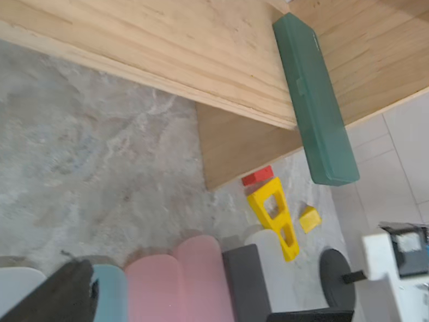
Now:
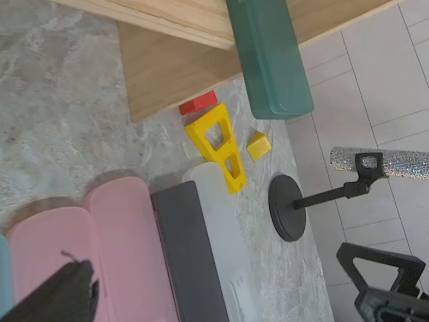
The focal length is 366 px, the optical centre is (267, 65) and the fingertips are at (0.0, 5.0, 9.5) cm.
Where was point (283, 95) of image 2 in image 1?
[335, 165]
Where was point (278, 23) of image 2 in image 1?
[329, 109]
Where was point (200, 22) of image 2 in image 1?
[273, 109]
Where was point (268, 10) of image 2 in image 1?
[322, 99]
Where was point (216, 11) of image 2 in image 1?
[283, 101]
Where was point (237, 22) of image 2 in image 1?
[299, 108]
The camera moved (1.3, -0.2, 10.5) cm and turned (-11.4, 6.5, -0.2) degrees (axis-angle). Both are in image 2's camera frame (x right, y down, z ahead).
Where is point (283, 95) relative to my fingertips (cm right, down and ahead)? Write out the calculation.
Same point in image 1: (335, 165)
Lens distortion: small
Corrected for the turn = (335, 165) rotated by (11.4, -6.5, 0.2) degrees = (291, 89)
Parallax in x = 291 − 283 = 8 px, too small to triangulate
Depth by eye ≈ 28.6 cm
Right of the camera ≈ 1.2 cm
Down from the camera ≈ 2.2 cm
From the fingertips = (right, down, depth) − fingertips = (1.2, 2.2, 28.6) − (0.0, 5.0, 9.5) = (1.2, -2.8, 19.1) cm
Between the fingers? no
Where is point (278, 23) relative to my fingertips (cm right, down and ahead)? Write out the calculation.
Same point in image 1: (329, 109)
Lens distortion: small, but non-square pixels can throw off triangulation
Depth by eye ≈ 32.0 cm
Right of the camera ≈ 0.9 cm
Down from the camera ≈ -3.5 cm
From the fingertips = (right, down, depth) − fingertips = (0.9, -3.5, 32.0) − (0.0, 5.0, 9.5) = (0.9, -8.5, 22.5) cm
Between the fingers? no
